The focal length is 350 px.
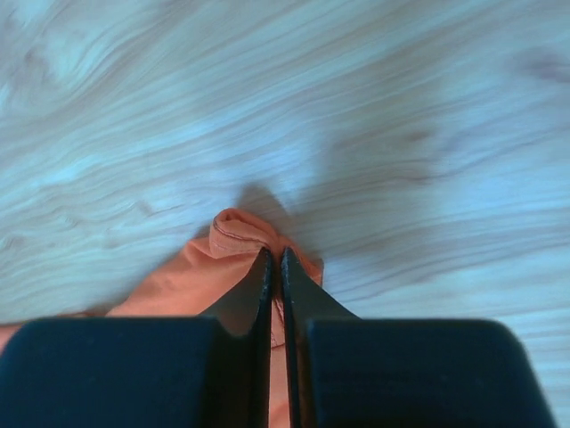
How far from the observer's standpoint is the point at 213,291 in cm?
17.1

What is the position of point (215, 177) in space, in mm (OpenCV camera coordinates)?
(-28, -15, 146)

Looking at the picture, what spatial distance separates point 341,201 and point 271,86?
49 mm

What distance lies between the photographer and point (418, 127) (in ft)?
0.370

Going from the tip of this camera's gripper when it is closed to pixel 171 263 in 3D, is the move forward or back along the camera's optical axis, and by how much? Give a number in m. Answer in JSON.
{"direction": "forward", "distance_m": 0.026}

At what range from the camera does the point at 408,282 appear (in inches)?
5.49

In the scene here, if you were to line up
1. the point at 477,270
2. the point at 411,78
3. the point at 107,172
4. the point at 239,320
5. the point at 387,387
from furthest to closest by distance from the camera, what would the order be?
the point at 107,172 > the point at 477,270 > the point at 411,78 > the point at 239,320 > the point at 387,387

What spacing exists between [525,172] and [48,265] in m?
0.251

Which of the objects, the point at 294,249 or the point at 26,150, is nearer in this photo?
the point at 294,249

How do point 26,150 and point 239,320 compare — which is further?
point 26,150

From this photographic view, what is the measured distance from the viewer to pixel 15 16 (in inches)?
5.56

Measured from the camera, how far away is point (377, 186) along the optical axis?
0.126 m

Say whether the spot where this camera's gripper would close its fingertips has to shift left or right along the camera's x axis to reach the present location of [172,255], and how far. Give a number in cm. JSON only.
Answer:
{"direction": "left", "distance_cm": 5.4}

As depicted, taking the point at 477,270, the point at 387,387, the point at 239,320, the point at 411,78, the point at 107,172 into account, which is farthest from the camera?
the point at 107,172

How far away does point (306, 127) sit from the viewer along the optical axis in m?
0.124

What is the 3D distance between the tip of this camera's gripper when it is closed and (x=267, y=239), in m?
0.011

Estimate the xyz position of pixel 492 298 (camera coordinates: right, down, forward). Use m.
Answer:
(0.081, 0.033, 0.131)

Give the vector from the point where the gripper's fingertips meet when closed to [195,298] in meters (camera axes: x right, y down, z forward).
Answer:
(-0.043, 0.023, 0.027)

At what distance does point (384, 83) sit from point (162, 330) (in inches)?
4.06

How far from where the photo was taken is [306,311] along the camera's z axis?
0.276 ft

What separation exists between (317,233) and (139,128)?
88 millimetres

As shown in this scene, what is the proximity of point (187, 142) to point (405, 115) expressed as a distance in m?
0.085

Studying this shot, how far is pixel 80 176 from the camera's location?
17.0 centimetres

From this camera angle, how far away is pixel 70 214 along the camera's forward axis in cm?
18.5

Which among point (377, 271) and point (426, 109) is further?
point (377, 271)

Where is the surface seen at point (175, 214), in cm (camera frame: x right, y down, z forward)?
(-5.0, 0.1, 16.2)
